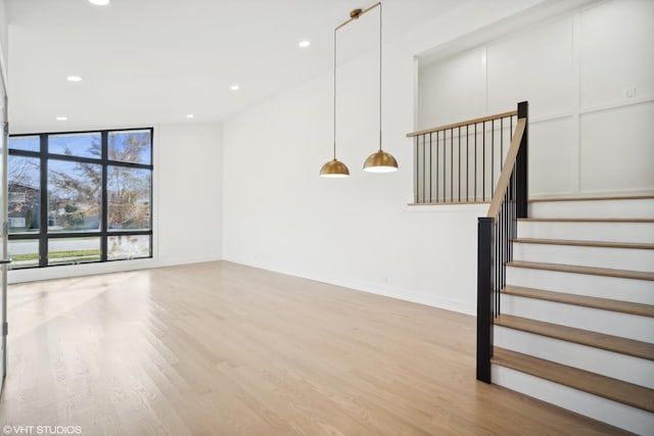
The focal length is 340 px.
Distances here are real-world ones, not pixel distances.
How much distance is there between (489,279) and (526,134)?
1.88 meters

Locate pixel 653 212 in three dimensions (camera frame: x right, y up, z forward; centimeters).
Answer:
(292, 5, 300)

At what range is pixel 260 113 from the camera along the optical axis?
25.3 feet

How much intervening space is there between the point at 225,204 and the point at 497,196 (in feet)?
24.6

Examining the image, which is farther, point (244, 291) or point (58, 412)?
point (244, 291)

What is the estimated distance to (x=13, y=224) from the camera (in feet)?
20.4

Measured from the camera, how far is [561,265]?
2.81 meters

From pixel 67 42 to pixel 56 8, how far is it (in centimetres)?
69

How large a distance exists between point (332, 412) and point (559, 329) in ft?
5.55

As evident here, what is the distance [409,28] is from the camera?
4695mm

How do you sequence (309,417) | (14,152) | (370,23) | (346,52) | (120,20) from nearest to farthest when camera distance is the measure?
(309,417)
(120,20)
(370,23)
(346,52)
(14,152)

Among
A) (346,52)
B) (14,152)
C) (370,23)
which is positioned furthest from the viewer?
(14,152)

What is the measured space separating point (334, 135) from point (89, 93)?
13.0 ft

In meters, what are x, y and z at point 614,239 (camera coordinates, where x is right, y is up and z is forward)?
(2.47, -0.18, 2.88)

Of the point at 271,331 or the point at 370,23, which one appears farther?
the point at 370,23

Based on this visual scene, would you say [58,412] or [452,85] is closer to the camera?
[58,412]

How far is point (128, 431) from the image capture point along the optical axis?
1912 mm

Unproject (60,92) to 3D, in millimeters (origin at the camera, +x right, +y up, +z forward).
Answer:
(-4033, 1904, 5082)

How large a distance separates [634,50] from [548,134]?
1.18 metres

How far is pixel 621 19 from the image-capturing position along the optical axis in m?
3.96

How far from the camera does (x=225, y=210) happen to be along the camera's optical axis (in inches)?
354

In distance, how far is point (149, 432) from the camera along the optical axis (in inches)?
75.0

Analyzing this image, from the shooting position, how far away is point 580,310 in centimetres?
238
